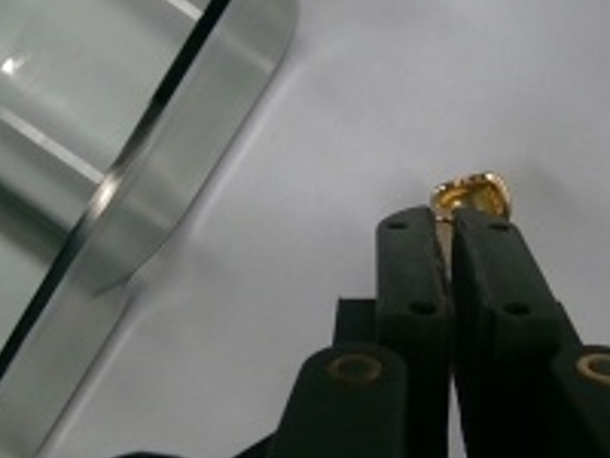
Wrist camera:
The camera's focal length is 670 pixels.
[request] If you stretched a string from the box @ (32, 151) straight to the point at (419, 32), how long would it be?
[reply] 81 millimeters
[request] Need depth of the box @ (32, 151) from the camera.
[reply] 142 millimeters
[request] How far does the point at (56, 56) sit from the point at (443, 203)?
[reply] 82 millimeters
[request] Tell me the depth offset from the point at (327, 398) to the point at (419, 32).
[reply] 61 millimeters
[request] Determine whether the point at (56, 56) is positioned at a distance of less than 190 millimeters from the camera. (Y/N)
[reply] Y
[request] how far the point at (327, 398) from the point at (394, 447)
[reply] 10 millimeters
[request] which is nearer, the point at (50, 151) or the point at (394, 447)
[reply] the point at (394, 447)
[request] Determine the distance from the point at (300, 35) to the point at (50, 151).
[reply] 56 millimeters
